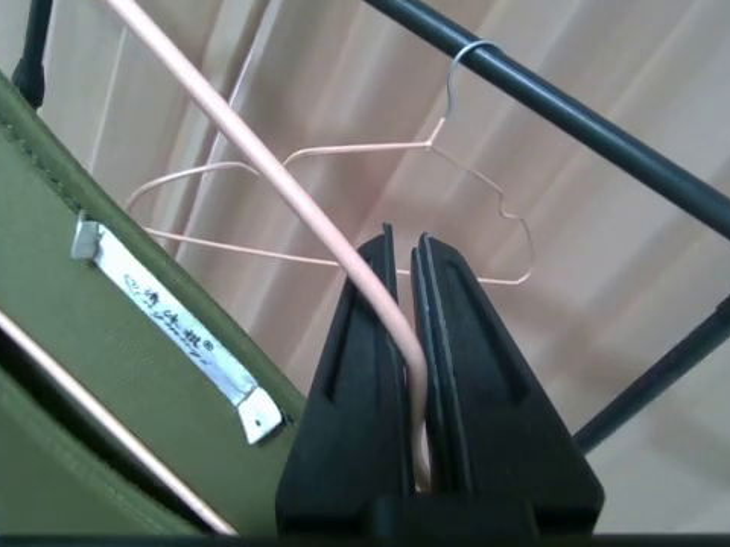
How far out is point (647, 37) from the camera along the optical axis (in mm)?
530

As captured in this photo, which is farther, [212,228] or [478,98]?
[212,228]

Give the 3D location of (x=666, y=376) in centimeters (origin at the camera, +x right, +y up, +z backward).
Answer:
(21.4, -7.3, -34.3)

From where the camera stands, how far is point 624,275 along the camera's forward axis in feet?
2.051

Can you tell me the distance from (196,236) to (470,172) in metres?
0.526

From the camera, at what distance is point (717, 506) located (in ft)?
2.241

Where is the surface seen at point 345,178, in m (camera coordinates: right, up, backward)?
(-0.028, 0.145, -0.751)

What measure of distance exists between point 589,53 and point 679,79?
0.327 ft

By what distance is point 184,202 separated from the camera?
890mm

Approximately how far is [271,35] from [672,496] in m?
0.891

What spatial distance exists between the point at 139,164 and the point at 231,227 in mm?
215

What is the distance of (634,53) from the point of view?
54.0cm

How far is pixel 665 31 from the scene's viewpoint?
1.709 feet

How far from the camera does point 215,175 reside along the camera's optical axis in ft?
2.753

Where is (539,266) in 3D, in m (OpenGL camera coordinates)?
(0.239, 0.009, -0.670)

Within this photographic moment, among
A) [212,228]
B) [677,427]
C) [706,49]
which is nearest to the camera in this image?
[706,49]

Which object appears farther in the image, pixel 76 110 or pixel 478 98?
pixel 76 110

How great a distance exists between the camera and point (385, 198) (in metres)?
0.734

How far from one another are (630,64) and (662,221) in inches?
7.35

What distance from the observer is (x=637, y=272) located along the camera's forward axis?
0.616 meters

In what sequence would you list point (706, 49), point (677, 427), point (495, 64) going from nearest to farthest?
point (495, 64) < point (706, 49) < point (677, 427)

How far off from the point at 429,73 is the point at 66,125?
0.705m
